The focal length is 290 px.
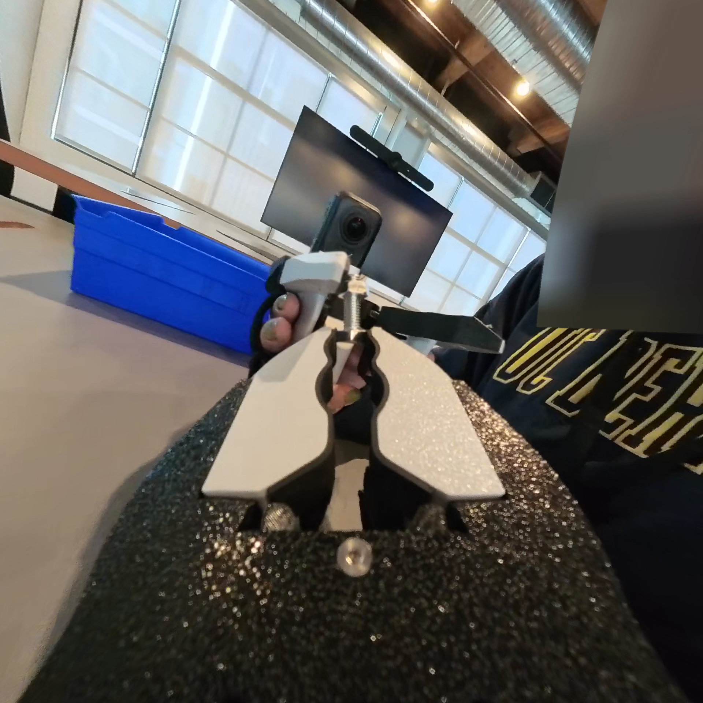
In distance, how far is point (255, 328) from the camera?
0.607ft

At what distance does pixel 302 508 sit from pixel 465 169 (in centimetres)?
478.4

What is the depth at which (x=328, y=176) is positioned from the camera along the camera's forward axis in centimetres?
259.7

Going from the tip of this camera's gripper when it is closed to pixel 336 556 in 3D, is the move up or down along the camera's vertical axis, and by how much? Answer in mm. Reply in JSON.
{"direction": "down", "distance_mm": 44}

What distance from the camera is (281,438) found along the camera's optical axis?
0.247 ft

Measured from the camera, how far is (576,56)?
6.511 feet

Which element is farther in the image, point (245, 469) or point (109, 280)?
point (109, 280)

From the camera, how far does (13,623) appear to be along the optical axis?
0.100 meters

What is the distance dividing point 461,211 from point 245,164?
115.02 inches

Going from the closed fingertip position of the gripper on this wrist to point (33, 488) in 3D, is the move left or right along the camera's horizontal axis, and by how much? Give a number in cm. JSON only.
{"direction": "left", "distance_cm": 15.1}

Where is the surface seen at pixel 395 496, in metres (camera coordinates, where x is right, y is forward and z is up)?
(0.011, 0.072, -0.035)

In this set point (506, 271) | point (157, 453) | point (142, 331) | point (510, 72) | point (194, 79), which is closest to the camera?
point (157, 453)

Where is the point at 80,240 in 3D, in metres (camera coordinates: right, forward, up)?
(-0.291, 0.317, 0.120)

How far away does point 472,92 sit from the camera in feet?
10.627

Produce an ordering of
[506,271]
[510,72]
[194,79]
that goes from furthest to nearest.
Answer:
[506,271] → [194,79] → [510,72]

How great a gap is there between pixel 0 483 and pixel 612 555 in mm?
318

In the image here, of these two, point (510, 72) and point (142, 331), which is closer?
point (142, 331)

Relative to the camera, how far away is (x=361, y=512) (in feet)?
0.739

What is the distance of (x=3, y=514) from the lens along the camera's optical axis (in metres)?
0.126

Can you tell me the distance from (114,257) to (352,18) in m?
3.721

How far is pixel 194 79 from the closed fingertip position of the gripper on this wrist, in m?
4.485

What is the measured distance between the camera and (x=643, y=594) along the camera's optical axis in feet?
0.512

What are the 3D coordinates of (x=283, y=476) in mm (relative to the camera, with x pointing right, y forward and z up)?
(-15, 66, -28)

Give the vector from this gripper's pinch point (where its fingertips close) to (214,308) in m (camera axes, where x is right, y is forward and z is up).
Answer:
(-0.172, 0.225, 0.044)

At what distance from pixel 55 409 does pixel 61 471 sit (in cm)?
5.4

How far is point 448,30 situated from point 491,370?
3.813m

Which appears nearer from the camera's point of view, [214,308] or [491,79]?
[214,308]
